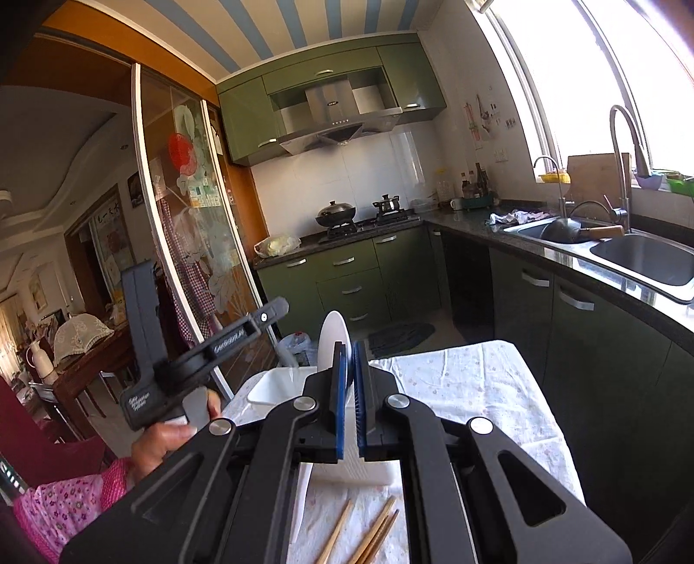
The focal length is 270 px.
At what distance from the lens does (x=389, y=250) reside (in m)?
1.850

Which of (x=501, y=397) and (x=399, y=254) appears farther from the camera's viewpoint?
(x=399, y=254)

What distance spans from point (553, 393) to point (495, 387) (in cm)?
49.7

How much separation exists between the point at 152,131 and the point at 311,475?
5.040 feet

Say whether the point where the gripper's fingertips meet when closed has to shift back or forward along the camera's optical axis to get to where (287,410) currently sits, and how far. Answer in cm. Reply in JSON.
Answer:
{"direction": "back", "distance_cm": 5.2}

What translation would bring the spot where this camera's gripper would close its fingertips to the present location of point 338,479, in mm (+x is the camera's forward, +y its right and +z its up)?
(150, -8, -211)

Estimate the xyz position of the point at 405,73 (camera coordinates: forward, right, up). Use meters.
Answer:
(1.570, 0.477, 1.674)

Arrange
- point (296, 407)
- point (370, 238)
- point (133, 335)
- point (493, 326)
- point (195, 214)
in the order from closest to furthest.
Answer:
point (296, 407) → point (133, 335) → point (493, 326) → point (195, 214) → point (370, 238)

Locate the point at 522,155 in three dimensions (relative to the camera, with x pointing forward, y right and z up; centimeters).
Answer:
(114.8, 102.5, 75.5)

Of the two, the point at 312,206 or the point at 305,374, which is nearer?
the point at 305,374

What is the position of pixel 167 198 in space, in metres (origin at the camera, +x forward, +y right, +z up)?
(1.056, -0.871, 0.433)

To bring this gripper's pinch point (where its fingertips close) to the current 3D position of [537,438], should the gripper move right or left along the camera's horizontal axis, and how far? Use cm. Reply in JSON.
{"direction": "right", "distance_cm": 24.9}

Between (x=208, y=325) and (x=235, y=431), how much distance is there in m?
1.357

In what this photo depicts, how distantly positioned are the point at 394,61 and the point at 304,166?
1227 millimetres

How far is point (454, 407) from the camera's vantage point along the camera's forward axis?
353mm

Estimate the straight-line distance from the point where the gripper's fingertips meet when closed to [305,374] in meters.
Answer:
0.181

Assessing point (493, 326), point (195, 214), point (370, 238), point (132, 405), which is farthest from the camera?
point (370, 238)

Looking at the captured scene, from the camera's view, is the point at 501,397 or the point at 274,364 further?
the point at 274,364

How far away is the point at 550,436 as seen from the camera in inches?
8.94

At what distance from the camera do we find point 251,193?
217.3 cm

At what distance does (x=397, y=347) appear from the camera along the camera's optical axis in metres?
1.830

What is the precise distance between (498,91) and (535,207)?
2.421ft

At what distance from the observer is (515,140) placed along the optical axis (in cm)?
115.6

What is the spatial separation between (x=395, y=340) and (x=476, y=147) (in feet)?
5.155

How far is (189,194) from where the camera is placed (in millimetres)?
1253

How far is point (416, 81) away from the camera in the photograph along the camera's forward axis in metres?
1.591

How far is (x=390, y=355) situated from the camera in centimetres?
177.2
